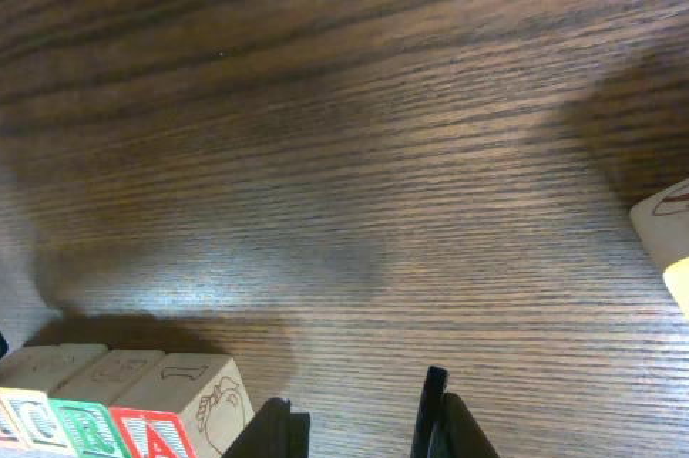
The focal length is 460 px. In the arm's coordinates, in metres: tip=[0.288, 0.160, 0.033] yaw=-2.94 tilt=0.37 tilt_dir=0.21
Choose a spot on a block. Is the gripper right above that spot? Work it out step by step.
Block: pixel (182, 413)
Where the gripper would land: (386, 320)
Error right in the picture ≈ -0.054 m
Error up in the picture ≈ -0.029 m
Picture right, in the arm's axes = (cos(yaw), sin(yaw)) = (cos(-2.94), sin(-2.94)) = (-0.980, -0.200)
Picture up, in the arm's axes = (-sin(yaw), cos(yaw)) = (0.200, -0.980)
Move = error right · picture right + error up · picture up = -0.054 · (-0.980, -0.200) + (-0.029) · (0.200, -0.980) = (0.047, 0.039) m
New position = tip + move = (0.288, 0.160) + (0.047, 0.039) = (0.335, 0.199) m
Distance to move = √(0.047² + 0.039²) = 0.061 m
Lined up (within 0.02 m)? 0.061 ≥ 0.02, so no
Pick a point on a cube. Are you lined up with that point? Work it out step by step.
Cube: pixel (37, 379)
Where the gripper would land: (386, 320)
Error right in the picture ≈ -0.125 m
Error up in the picture ≈ -0.042 m
Picture right, in the arm's axes = (cos(yaw), sin(yaw)) = (cos(-2.94), sin(-2.94)) = (-0.980, -0.200)
Picture up, in the arm's axes = (-sin(yaw), cos(yaw)) = (0.200, -0.980)
Move = error right · picture right + error up · picture up = -0.125 · (-0.980, -0.200) + (-0.042) · (0.200, -0.980) = (0.114, 0.066) m
New position = tip + move = (0.288, 0.160) + (0.114, 0.066) = (0.402, 0.226) m
Distance to move = √(0.114² + 0.066²) = 0.132 m
Lined up (within 0.02 m)? 0.132 ≥ 0.02, so no
